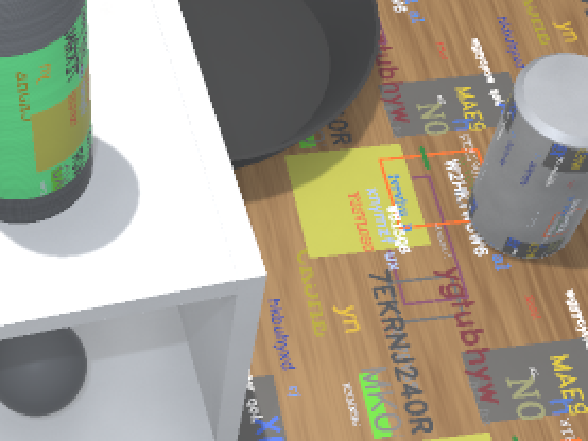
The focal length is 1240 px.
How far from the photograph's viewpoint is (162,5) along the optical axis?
0.48 meters

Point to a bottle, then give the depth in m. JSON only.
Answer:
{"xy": [3, 15], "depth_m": 0.332}

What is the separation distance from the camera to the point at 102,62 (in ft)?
1.51

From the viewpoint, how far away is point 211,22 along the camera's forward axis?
85.2 cm

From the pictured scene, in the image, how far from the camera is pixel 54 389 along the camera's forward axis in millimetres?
500

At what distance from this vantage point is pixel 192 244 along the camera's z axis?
42.1 cm

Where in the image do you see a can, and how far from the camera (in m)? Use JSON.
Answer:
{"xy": [550, 153], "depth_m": 0.688}

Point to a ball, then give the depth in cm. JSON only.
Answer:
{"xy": [37, 372], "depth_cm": 49.6}
